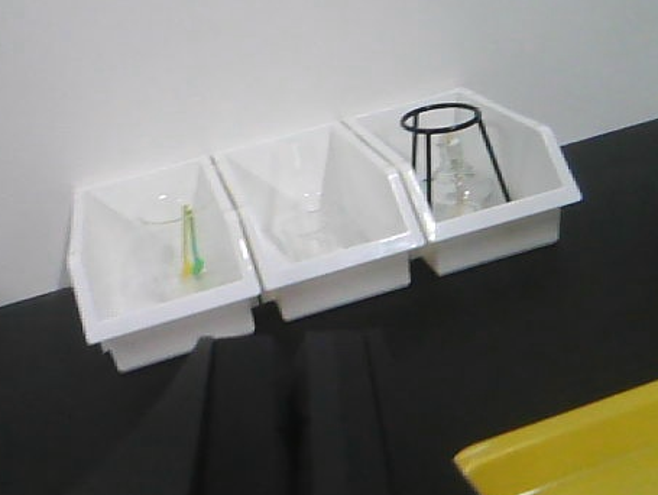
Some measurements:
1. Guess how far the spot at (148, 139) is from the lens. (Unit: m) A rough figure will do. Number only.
0.77
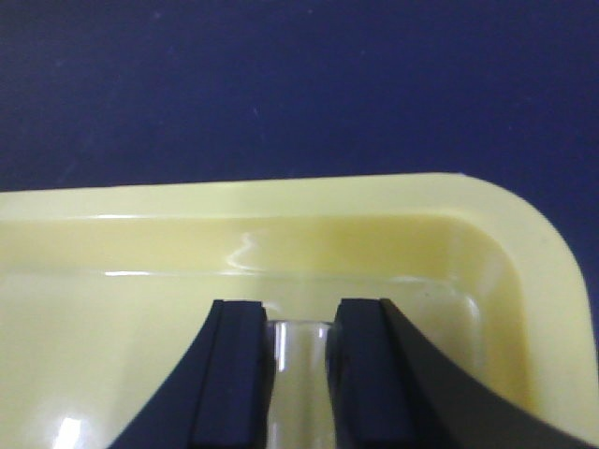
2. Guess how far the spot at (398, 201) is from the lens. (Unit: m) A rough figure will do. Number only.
0.13
